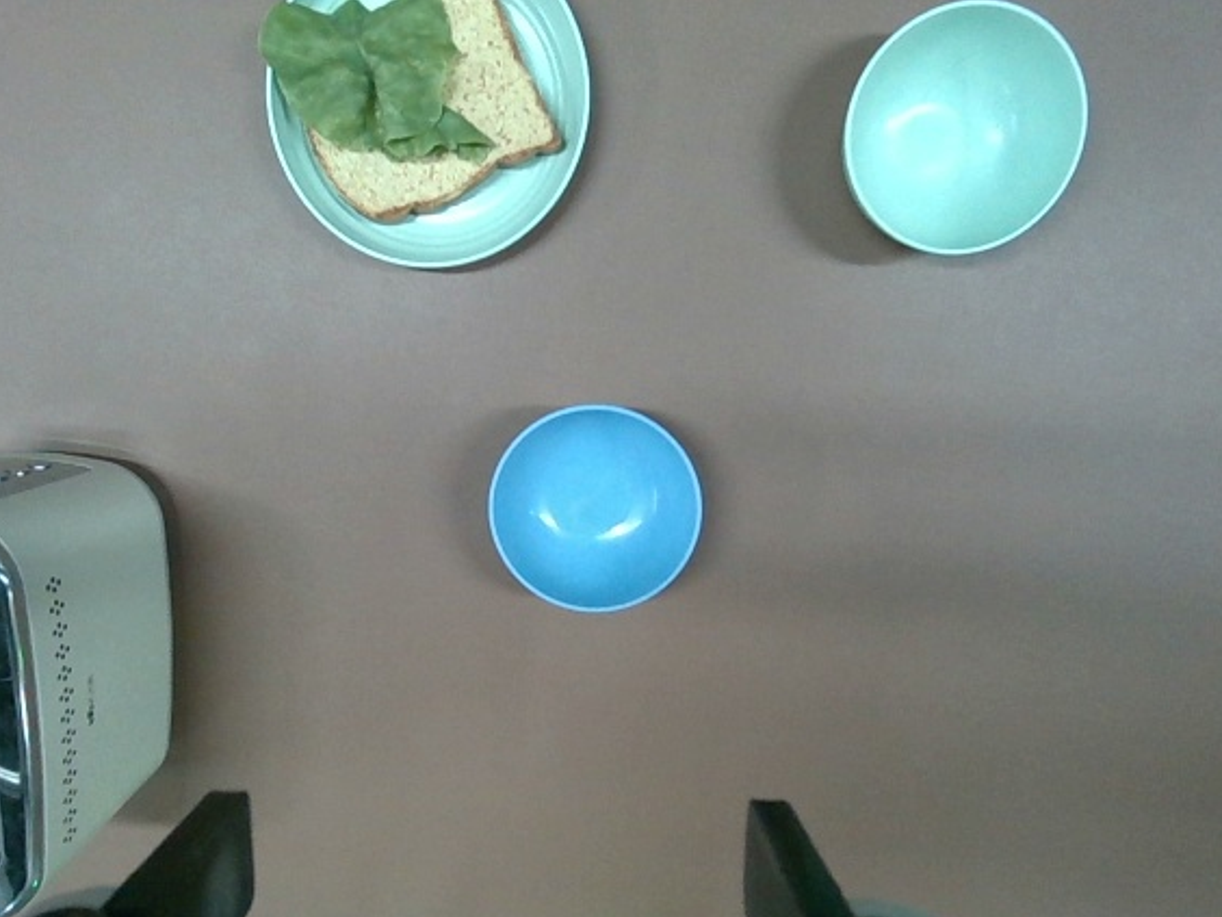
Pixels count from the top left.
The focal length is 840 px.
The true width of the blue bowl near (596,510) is 14.2 centimeters.
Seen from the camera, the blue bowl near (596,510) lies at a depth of 58.4 centimeters.
